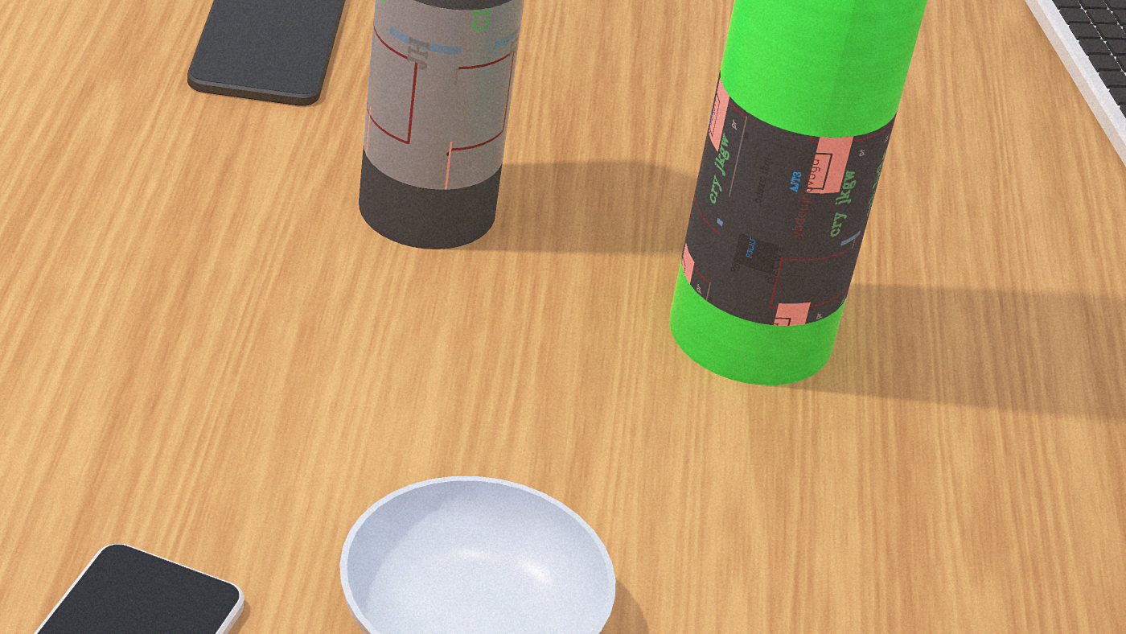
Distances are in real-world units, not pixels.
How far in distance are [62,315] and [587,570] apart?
0.309 metres

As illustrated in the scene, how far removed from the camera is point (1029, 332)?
1.154 metres

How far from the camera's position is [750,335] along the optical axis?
1.070 meters

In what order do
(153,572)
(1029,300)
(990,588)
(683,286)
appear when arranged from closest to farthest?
1. (153,572)
2. (990,588)
3. (683,286)
4. (1029,300)

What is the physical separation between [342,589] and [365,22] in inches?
18.86

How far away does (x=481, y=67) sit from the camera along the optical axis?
1076 mm

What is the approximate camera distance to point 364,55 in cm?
128.4

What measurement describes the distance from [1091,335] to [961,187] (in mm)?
140

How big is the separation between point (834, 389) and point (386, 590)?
283 millimetres

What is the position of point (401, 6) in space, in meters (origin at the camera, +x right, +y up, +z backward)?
(-0.081, 0.155, -1.058)

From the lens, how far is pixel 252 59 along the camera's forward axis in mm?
1249

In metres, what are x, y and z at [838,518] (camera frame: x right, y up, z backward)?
(0.133, -0.097, -1.020)

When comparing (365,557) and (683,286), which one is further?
(683,286)

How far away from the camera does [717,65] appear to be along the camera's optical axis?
4.353 ft

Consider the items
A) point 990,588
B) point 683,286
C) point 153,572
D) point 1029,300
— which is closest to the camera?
point 153,572

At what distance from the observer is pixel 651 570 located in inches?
38.45

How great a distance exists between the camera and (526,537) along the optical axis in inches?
37.93

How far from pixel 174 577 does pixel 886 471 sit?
0.356m

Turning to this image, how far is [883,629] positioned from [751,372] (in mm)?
172

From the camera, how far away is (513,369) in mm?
1074

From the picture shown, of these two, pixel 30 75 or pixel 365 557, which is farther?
pixel 30 75

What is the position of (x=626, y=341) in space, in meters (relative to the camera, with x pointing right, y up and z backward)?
(0.033, -0.013, -1.103)

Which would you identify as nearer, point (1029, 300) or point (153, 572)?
point (153, 572)
